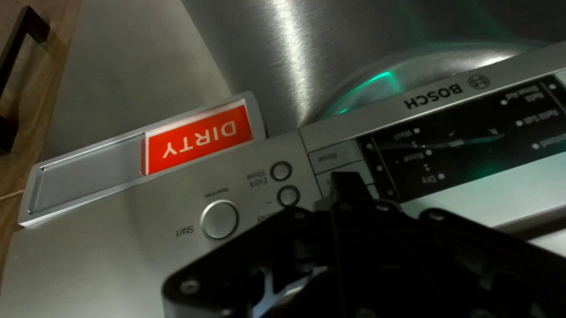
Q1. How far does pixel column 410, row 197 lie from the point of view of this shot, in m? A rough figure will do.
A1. ~0.17 m

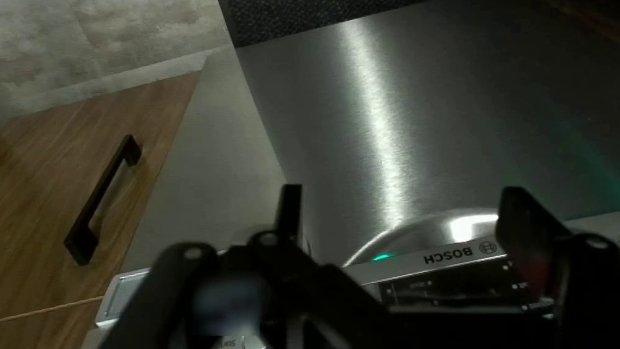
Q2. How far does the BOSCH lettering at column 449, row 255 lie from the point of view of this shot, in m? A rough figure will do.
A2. ~0.32 m

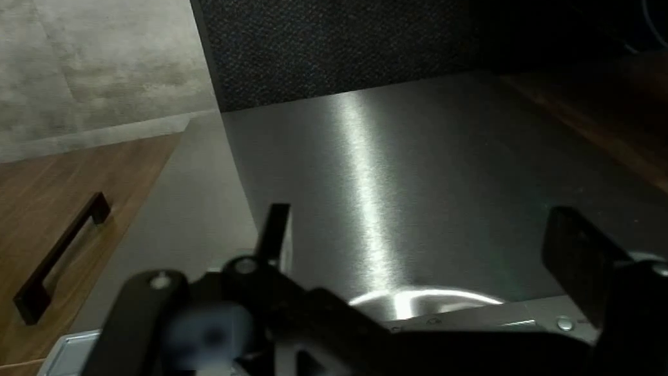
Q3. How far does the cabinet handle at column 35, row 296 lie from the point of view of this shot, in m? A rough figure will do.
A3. ~0.48 m

